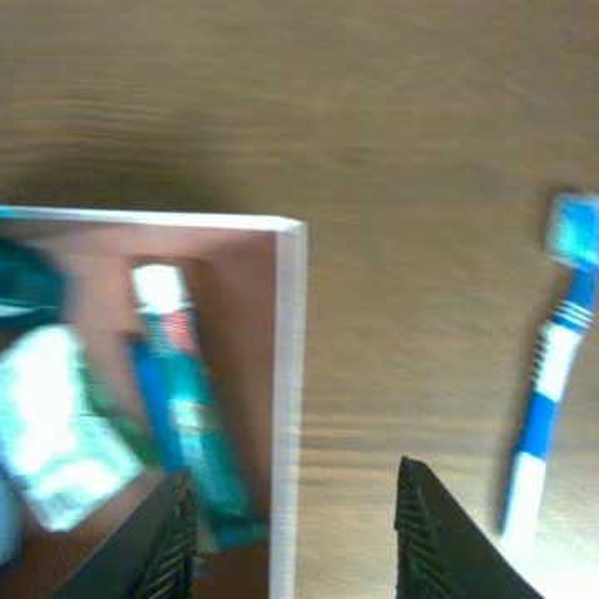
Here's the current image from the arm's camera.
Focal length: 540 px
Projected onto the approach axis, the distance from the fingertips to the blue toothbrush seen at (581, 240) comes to 20.7 centimeters.
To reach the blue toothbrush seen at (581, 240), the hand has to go right.
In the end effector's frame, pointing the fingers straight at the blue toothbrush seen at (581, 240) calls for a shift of 16.5 centimeters right and 2.1 centimeters down.
